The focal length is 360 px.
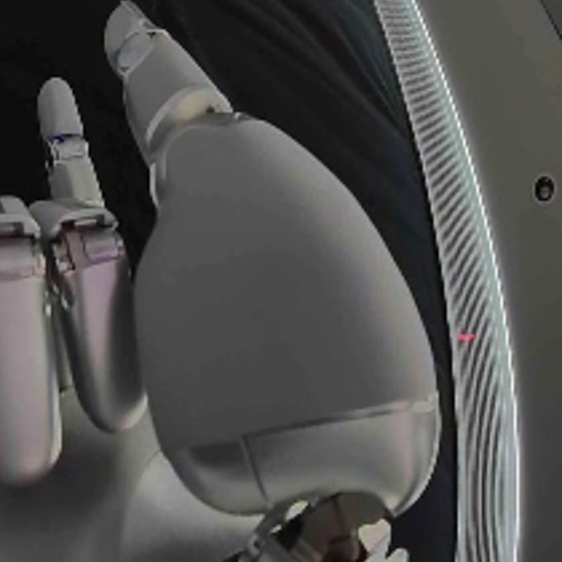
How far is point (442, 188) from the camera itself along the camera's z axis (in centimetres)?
146.5

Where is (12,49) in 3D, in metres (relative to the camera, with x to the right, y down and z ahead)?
(-0.419, -0.287, 0.405)

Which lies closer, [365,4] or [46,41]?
[46,41]

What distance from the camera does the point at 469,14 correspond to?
4.591ft

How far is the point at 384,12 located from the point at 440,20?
38.6 centimetres

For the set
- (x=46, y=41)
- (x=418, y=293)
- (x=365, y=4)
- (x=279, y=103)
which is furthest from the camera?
(x=365, y=4)

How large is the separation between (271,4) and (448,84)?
2.933 ft

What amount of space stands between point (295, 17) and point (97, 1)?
0.784 m

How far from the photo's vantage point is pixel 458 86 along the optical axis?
56.71 inches

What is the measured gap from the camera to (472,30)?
139.3 centimetres

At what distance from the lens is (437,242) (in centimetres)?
145.7

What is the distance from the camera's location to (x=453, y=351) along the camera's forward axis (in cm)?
132.7

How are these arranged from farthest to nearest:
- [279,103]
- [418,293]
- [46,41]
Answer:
[418,293]
[279,103]
[46,41]

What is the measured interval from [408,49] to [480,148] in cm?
59.7

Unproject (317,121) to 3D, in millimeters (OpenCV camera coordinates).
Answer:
(119, -369, 1046)

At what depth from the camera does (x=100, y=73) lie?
1.736ft

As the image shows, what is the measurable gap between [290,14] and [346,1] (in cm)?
62.2

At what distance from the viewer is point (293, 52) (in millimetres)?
1056

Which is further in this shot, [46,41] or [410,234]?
[410,234]

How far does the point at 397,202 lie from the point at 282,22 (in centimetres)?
65.1

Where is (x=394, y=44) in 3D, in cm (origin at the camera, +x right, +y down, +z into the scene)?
(65.0, -92.4, 171.6)

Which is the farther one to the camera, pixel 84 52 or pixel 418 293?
pixel 418 293

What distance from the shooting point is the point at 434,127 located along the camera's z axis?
151.8 centimetres
